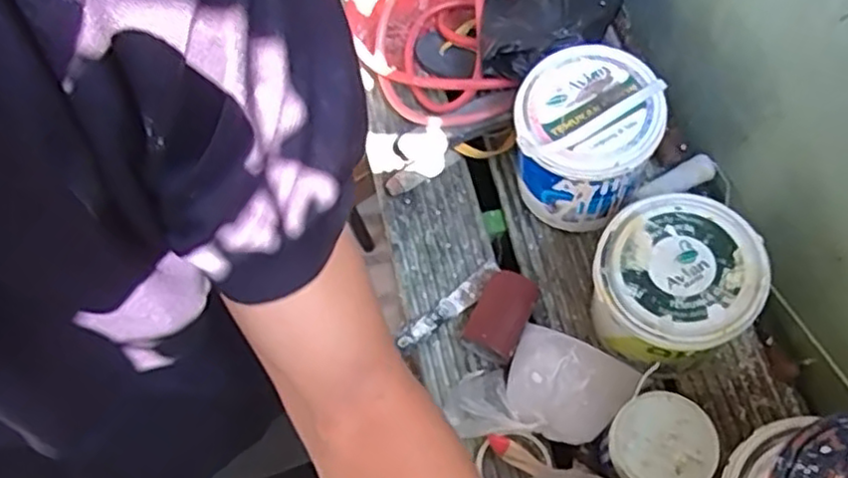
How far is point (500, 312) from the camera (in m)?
0.897
